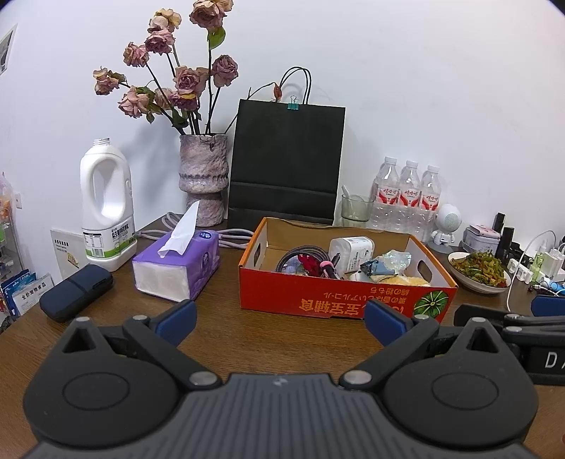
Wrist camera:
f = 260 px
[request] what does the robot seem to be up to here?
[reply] handling items on a cluttered table
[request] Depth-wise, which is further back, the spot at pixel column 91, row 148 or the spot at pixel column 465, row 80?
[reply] The spot at pixel column 465, row 80
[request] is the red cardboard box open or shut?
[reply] open
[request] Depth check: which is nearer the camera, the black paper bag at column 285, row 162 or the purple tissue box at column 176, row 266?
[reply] The purple tissue box
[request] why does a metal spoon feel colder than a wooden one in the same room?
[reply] metal carries heat away from your hand faster than wood does.
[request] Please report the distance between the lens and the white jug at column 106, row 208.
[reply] 16.4 in
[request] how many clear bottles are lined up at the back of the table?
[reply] three
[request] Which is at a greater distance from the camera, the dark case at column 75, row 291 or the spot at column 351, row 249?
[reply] The spot at column 351, row 249
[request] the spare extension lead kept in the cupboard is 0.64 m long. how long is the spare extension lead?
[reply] the spare extension lead is 0.64 m long.
